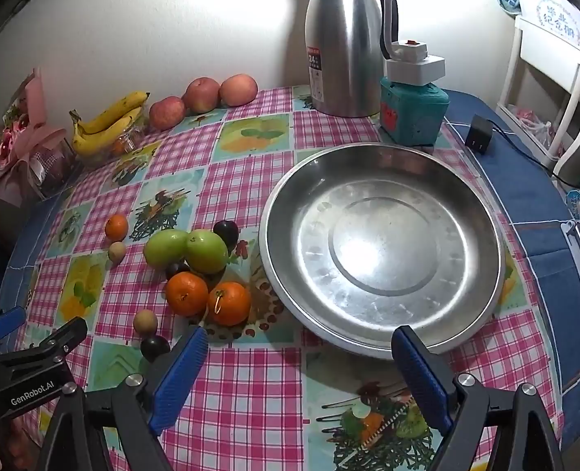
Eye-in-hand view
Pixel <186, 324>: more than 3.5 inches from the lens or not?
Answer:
Yes.
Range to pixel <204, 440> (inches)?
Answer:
The distance from the camera to pixel <204, 440> comes out to 5.6 inches.
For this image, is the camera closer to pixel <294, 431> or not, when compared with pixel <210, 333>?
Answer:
Yes.
